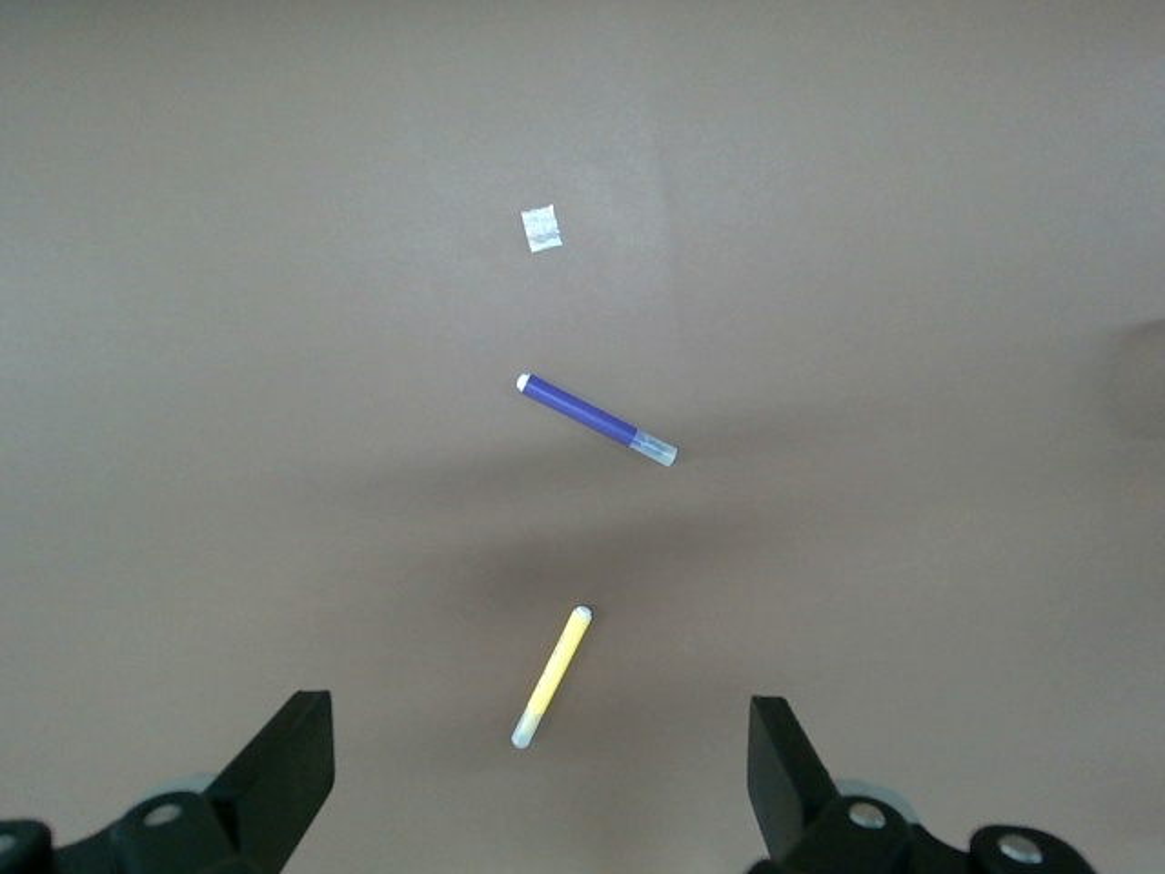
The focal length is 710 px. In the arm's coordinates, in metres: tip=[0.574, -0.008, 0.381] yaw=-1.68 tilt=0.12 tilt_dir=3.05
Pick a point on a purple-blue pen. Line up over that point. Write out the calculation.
Purple-blue pen: pixel (596, 417)
Going straight down, the gripper lands at: (573, 422)
Gap right in the image ≈ 0.017 m
Gap up in the image ≈ 0.004 m
Image right, in the arm's axes = (cos(yaw), sin(yaw)) = (cos(-1.68), sin(-1.68)) = (-0.109, -0.994)
Image up, in the arm's axes = (-sin(yaw), cos(yaw)) = (0.994, -0.109)
Move = gap right * image right + gap up * image up = 0.017 * (-0.109, -0.994) + 0.004 * (0.994, -0.109) = (0.002, -0.017) m
Target = tip + move = (0.574, -0.008) + (0.002, -0.017) = (0.576, -0.025) m
Length of the move = sqrt(0.002^2 + (-0.017)^2) = 0.017 m
Lined up before the move (within 0.02 m)? 0.017 < 0.02, so yes
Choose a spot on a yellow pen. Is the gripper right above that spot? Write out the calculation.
Yellow pen: pixel (554, 676)
Going straight down, the gripper lands at: (573, 422)
Gap right in the image ≈ -0.022 m
Gap up in the image ≈ -0.208 m
Image right, in the arm's axes = (cos(yaw), sin(yaw)) = (cos(-1.68), sin(-1.68)) = (-0.109, -0.994)
Image up, in the arm's axes = (-sin(yaw), cos(yaw)) = (0.994, -0.109)
Move = gap right * image right + gap up * image up = -0.022 * (-0.109, -0.994) + (-0.208) * (0.994, -0.109) = (-0.204, 0.045) m
Target = tip + move = (0.574, -0.008) + (-0.204, 0.045) = (0.370, 0.037) m
Length of the move = sqrt((-0.204)^2 + 0.045^2) = 0.209 m
Lined up (within 0.02 m)? 0.209 >= 0.02, so no
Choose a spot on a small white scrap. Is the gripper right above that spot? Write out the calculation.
Small white scrap: pixel (539, 226)
Going straight down, the gripper lands at: (573, 422)
Gap right in the image ≈ -0.021 m
Gap up in the image ≈ 0.145 m
Image right, in the arm's axes = (cos(yaw), sin(yaw)) = (cos(-1.68), sin(-1.68)) = (-0.109, -0.994)
Image up, in the arm's axes = (-sin(yaw), cos(yaw)) = (0.994, -0.109)
Move = gap right * image right + gap up * image up = -0.021 * (-0.109, -0.994) + 0.145 * (0.994, -0.109) = (0.146, 0.005) m
Target = tip + move = (0.574, -0.008) + (0.146, 0.005) = (0.720, -0.003) m
Length of the move = sqrt(0.146^2 + 0.005^2) = 0.146 m
Lined up (within 0.02 m)? 0.146 >= 0.02, so no
